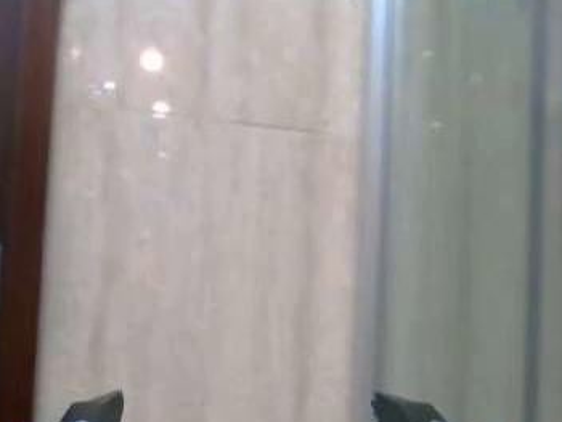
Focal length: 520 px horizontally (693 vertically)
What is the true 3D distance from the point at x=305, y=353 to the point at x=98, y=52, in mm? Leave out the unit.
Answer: 496
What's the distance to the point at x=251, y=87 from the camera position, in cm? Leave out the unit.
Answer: 86.8
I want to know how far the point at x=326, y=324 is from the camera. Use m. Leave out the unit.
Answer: 0.858
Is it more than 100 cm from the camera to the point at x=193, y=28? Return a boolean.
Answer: false
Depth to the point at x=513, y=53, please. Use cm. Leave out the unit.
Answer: 56.1
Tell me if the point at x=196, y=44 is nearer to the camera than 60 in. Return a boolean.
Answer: true
